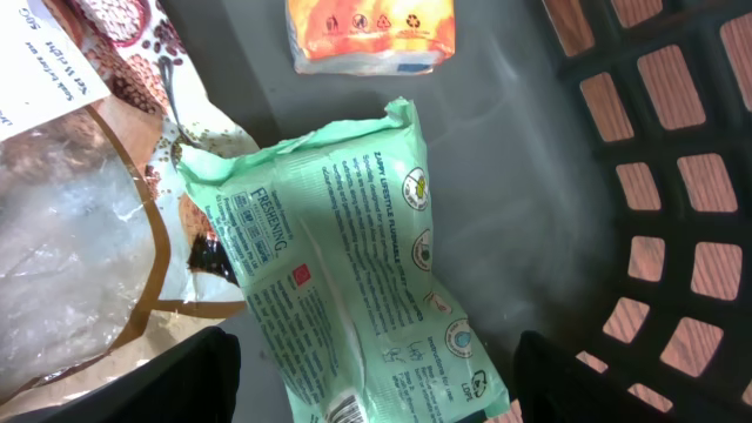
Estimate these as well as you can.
[INFO] end effector tip to the pale green packet located at [314, 205] distance (cm): 5
